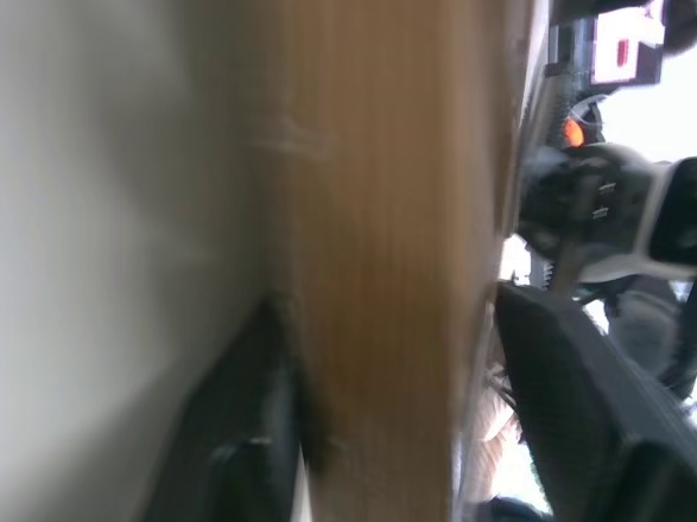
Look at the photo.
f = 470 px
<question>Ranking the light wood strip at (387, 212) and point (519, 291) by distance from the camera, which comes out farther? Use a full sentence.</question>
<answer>Of the light wood strip at (387, 212) and point (519, 291), the one with the larger depth is point (519, 291).</answer>
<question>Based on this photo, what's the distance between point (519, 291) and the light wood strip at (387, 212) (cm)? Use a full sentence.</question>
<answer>The direct distance between point (519, 291) and the light wood strip at (387, 212) works out to 3.9 centimetres.</answer>
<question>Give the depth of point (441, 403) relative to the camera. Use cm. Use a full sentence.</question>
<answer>The distance from the camera to point (441, 403) is 6.5 centimetres.</answer>
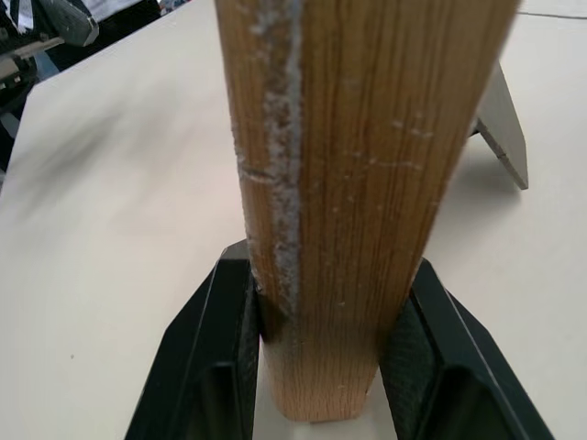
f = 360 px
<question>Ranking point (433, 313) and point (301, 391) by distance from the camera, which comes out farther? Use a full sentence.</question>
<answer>Of point (433, 313) and point (301, 391), the one with the larger depth is point (301, 391).</answer>
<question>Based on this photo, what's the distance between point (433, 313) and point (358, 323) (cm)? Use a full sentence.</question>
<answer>The direct distance between point (433, 313) and point (358, 323) works out to 1.3 centimetres.</answer>
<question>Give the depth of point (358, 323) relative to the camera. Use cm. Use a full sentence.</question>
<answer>The distance from the camera to point (358, 323) is 6.7 centimetres.</answer>
